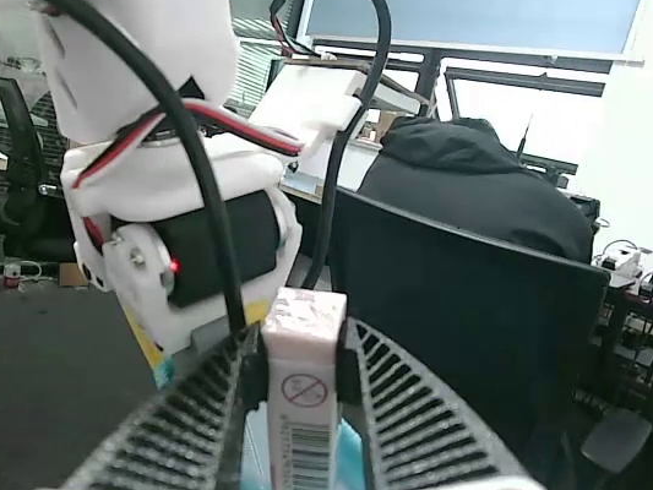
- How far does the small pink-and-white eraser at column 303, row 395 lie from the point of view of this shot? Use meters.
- 0.130 m.
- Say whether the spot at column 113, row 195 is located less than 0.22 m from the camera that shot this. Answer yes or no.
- Yes.
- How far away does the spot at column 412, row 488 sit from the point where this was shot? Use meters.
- 0.081 m.
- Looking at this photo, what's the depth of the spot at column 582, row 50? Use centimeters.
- 219.8 cm.
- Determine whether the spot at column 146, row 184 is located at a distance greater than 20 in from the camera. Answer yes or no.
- No.
